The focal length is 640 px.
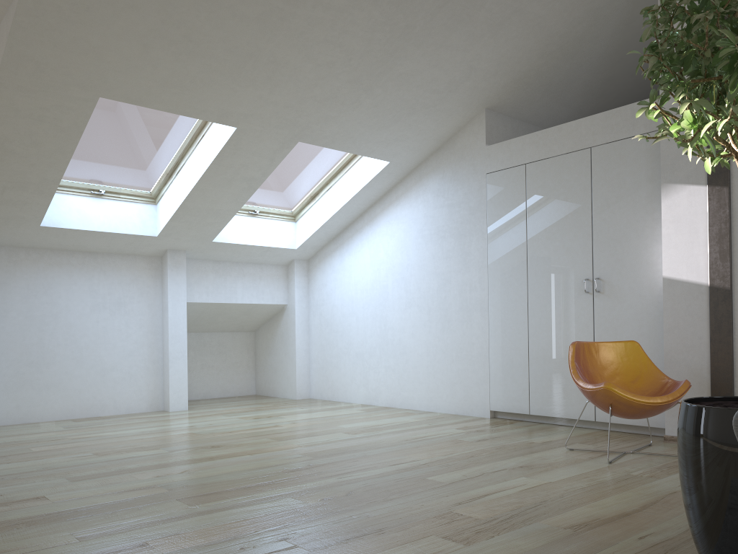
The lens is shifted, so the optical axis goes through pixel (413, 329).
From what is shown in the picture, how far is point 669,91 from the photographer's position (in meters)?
2.04

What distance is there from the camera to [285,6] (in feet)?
13.7

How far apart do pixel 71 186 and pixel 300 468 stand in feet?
12.9

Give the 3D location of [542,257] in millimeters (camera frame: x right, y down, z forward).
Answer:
(1096, -613, 5431)

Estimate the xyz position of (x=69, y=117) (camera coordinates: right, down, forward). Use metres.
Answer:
(-2.47, -1.53, 4.60)

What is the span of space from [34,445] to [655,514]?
4355 mm

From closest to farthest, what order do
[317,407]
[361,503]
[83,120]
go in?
1. [361,503]
2. [83,120]
3. [317,407]

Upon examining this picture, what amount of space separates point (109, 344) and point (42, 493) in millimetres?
3515

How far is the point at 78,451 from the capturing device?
449 centimetres

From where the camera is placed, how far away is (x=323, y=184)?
706 centimetres

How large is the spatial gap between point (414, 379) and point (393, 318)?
72 centimetres

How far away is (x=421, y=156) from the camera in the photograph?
20.9 ft

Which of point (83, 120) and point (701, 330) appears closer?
point (701, 330)

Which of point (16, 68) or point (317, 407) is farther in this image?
point (317, 407)

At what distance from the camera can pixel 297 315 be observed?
784cm

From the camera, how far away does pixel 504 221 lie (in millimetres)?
5732

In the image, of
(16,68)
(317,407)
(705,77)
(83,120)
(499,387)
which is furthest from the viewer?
(317,407)

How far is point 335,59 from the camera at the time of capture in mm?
4770

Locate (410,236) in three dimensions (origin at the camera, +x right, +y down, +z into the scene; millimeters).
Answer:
(-29, -972, 6628)

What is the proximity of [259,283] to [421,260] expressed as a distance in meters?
2.26

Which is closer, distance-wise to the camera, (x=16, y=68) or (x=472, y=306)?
(x=16, y=68)

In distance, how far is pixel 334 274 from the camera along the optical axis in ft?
24.9

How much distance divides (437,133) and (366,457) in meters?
3.37
